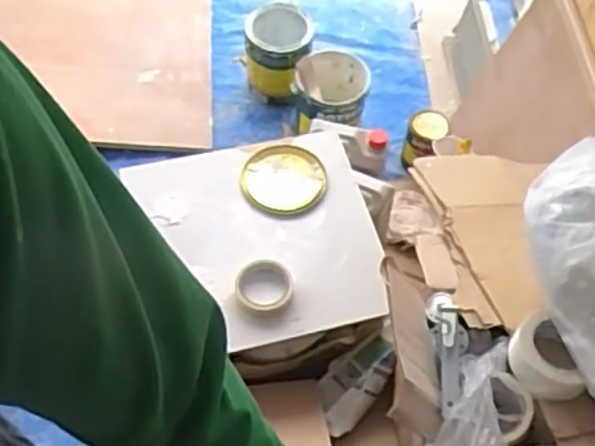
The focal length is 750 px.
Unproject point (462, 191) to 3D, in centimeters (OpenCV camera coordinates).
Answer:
(29.1, -5.5, 131.5)

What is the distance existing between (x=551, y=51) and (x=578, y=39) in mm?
73

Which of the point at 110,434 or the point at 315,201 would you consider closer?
the point at 110,434

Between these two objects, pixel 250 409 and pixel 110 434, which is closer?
pixel 110 434

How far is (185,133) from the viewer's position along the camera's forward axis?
1963mm

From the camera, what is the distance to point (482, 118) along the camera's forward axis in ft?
5.842

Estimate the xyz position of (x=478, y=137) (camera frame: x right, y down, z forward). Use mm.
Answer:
(430, -203, 1769)

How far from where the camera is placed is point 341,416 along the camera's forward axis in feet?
4.103

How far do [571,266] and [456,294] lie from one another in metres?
0.262

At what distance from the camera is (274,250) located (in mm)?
1325

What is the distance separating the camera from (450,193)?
4.328 ft

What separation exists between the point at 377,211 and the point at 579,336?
664 millimetres

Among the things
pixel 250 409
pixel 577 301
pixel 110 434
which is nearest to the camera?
pixel 110 434

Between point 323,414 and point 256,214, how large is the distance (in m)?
0.369

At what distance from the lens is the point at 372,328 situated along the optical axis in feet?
4.373

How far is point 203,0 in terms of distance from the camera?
2150 mm

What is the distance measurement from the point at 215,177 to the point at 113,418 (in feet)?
3.425

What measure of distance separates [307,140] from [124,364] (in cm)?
116.4

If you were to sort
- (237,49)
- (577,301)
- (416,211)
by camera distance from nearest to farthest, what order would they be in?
(577,301), (416,211), (237,49)

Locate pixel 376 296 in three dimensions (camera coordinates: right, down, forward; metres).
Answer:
(0.128, 0.119, 1.211)

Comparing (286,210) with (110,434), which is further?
(286,210)

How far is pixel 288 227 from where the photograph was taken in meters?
1.346

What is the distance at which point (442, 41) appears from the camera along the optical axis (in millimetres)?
2175
